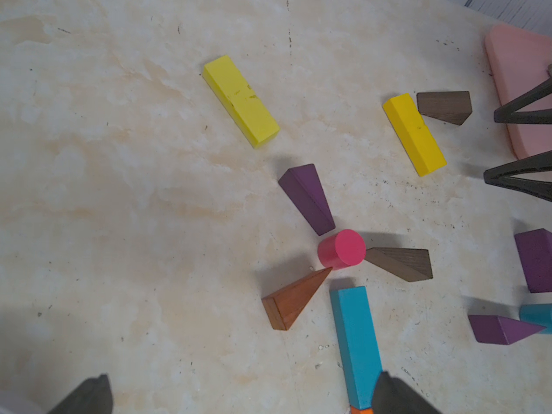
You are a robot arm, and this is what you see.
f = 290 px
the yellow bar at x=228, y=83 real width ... 0.032m
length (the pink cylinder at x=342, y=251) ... 0.040m
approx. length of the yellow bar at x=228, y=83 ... 0.092m
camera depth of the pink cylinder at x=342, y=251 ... 0.249m
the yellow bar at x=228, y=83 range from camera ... 0.282m
